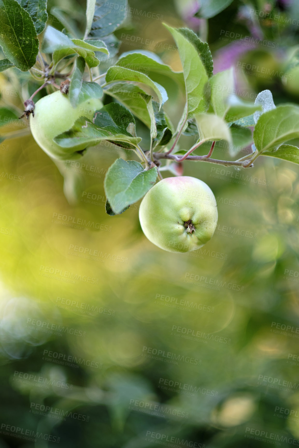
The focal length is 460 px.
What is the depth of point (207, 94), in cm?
37.3
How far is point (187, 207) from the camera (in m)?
0.40
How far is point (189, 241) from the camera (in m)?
0.41
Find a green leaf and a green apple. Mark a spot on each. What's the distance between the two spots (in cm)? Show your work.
Green leaf: pixel (192, 75), depth ≈ 36.2 cm
Green apple: pixel (178, 214), depth ≈ 39.4 cm
Difference across the image ≈ 10.9 cm
Depth difference = 39.4 − 36.2 = 3.2 cm
Total distance = √(difference across the image² + depth difference²) = √(10.9² + 3.2²) = 11.4 cm
